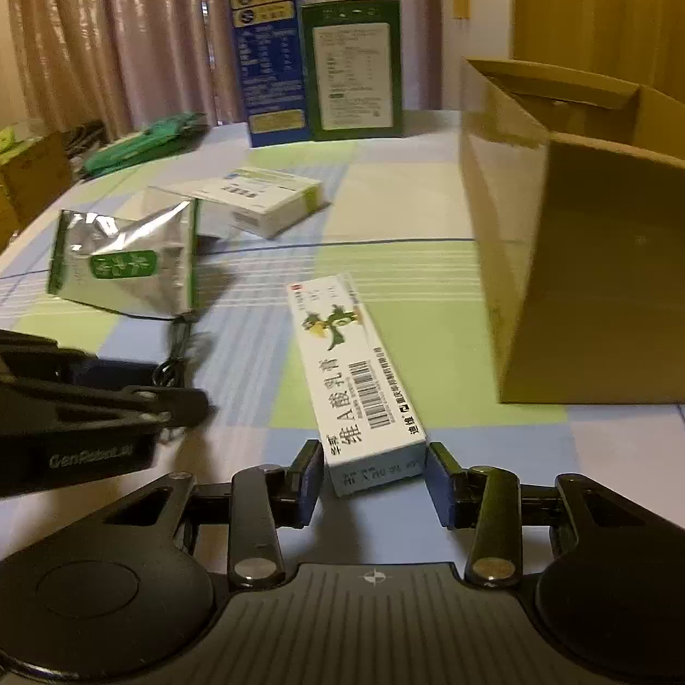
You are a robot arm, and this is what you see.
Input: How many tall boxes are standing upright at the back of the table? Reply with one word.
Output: Two
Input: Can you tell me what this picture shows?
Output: A black gripper is closing around a slim white box with Chinese writing on a checked tablecloth, with a cardboard box, a silver and green packet, a second gripper and other boxes around it.
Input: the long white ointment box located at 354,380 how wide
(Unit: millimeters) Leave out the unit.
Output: 35
